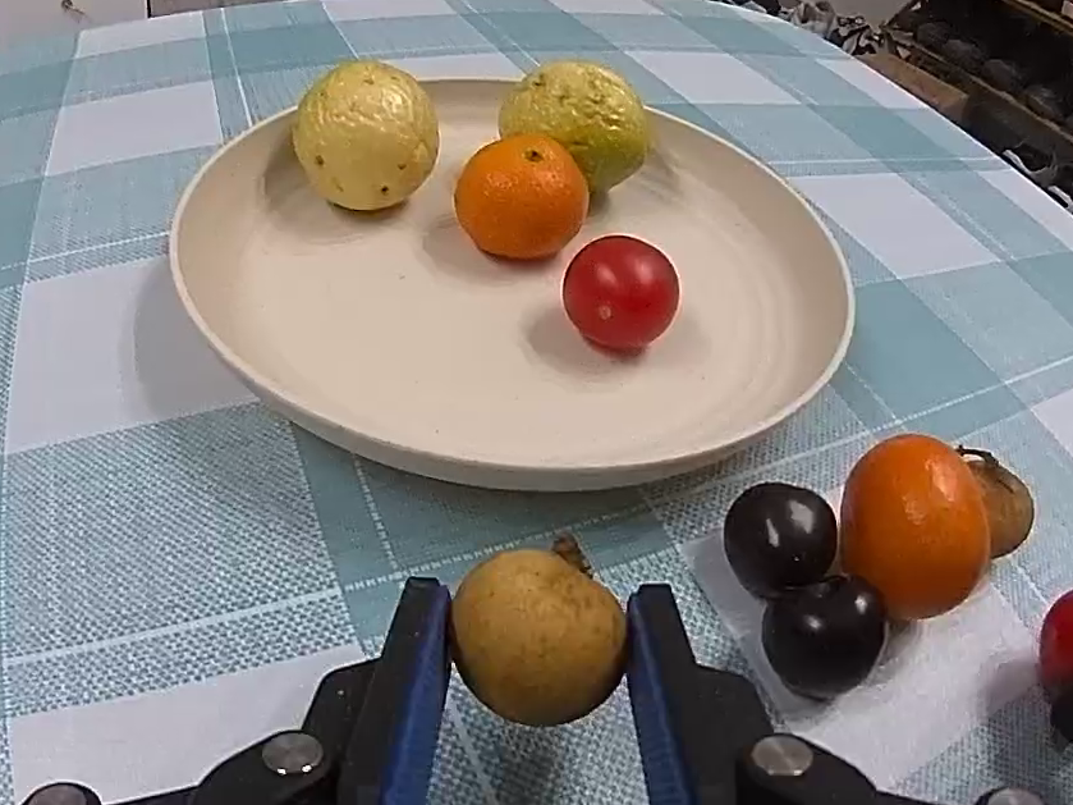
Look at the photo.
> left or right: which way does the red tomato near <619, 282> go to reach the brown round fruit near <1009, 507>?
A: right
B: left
A
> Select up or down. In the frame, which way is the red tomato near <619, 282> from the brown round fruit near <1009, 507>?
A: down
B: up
B
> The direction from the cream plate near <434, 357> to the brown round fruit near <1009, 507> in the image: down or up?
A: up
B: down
B
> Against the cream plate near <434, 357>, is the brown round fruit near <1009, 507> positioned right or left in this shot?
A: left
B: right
B
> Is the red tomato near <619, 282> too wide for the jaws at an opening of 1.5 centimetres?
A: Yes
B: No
A
